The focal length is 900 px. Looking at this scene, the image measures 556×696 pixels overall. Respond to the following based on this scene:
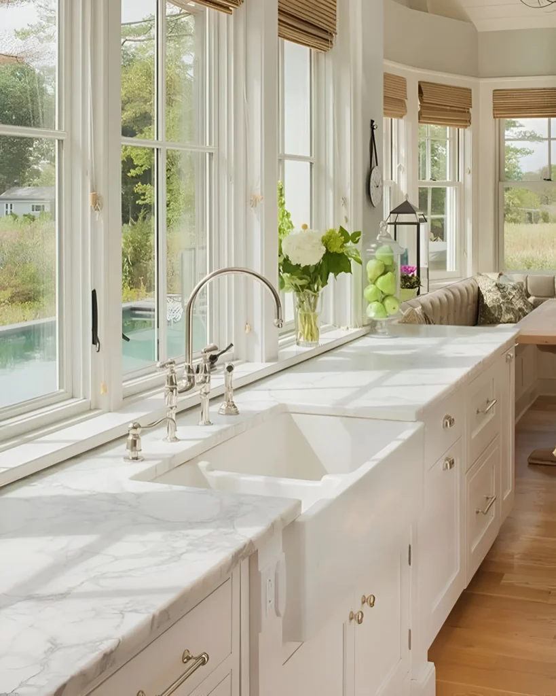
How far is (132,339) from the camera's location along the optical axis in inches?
100.0

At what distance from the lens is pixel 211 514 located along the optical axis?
160cm

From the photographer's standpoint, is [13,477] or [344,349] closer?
[13,477]

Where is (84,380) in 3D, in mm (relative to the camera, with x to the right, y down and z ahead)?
(-481, 82, 2232)

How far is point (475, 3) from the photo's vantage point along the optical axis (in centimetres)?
714

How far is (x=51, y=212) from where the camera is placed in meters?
2.15

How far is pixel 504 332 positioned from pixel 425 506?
4.89 feet

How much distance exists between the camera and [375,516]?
199 cm

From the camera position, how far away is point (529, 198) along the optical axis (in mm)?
7598

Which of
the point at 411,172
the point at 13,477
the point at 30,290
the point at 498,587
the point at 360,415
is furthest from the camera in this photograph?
the point at 411,172

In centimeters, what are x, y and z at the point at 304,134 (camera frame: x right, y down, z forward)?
(11, -87, 367)

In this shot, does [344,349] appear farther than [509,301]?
No

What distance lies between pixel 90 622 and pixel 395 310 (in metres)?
2.78

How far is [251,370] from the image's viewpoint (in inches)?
114

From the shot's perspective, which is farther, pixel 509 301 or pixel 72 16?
pixel 509 301

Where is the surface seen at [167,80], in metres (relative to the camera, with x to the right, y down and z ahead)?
(-0.33, -0.79, 2.64)

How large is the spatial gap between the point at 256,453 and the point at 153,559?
1060 mm

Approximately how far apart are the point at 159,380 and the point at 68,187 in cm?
66

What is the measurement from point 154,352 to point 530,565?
1954 mm

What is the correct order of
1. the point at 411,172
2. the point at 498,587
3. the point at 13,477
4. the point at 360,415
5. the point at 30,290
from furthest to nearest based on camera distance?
1. the point at 411,172
2. the point at 498,587
3. the point at 360,415
4. the point at 30,290
5. the point at 13,477

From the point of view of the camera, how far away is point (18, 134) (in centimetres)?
198

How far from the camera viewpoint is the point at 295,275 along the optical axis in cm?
331

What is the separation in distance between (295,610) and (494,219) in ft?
21.1
